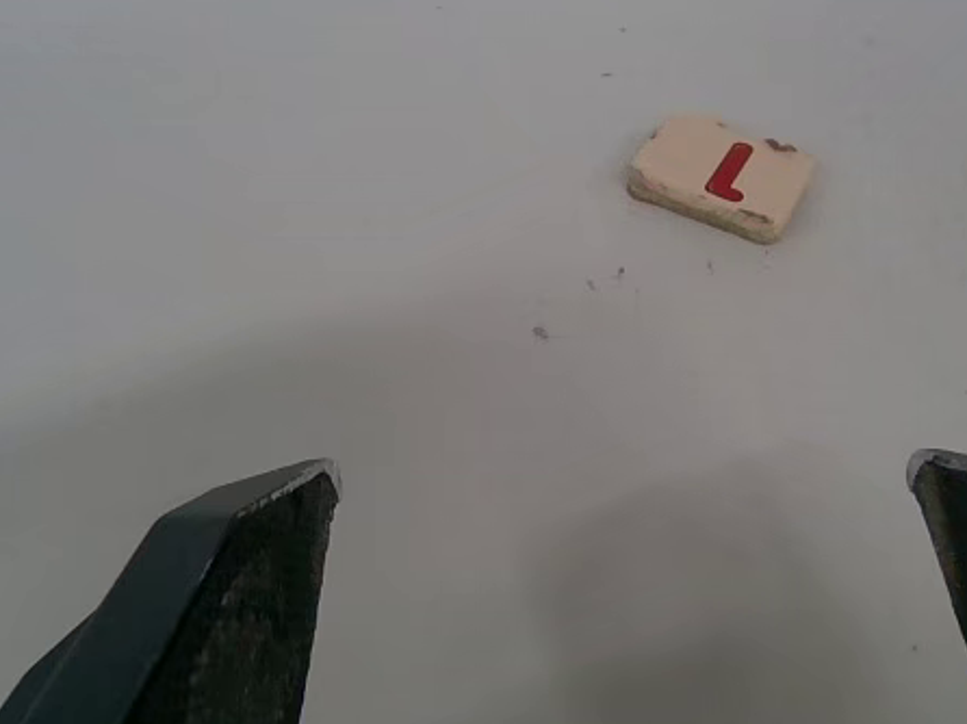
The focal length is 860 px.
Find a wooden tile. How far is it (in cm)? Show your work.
Location: (733, 181)
Edges: (644, 146), (799, 203)
Size in the image = √((799 - 644)² + (203 - 146)²) = 165 px
Physical size ≈ 3.5 cm
Depth = focal length × physical size / size in the image = 860 × 3.5 / 165 = 18.2 cm
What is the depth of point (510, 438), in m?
0.141
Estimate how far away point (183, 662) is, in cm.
6.1
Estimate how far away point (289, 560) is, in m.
0.085
